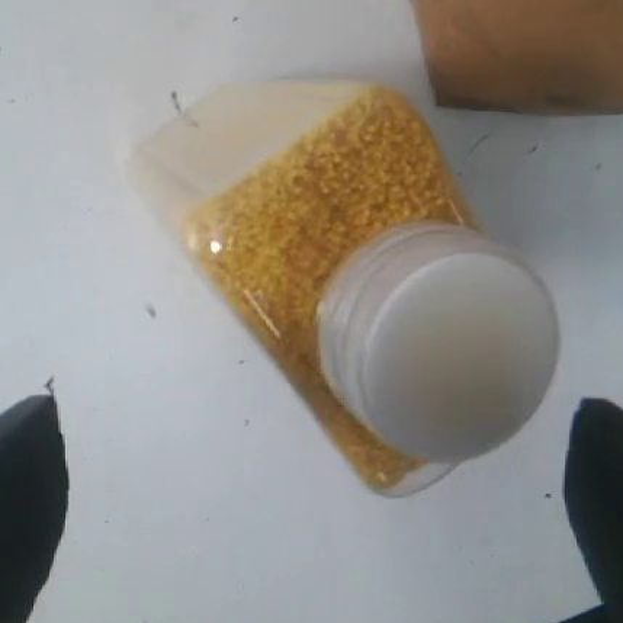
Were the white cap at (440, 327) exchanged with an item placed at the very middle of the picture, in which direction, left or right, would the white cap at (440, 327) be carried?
left
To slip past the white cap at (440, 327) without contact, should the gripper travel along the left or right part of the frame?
left
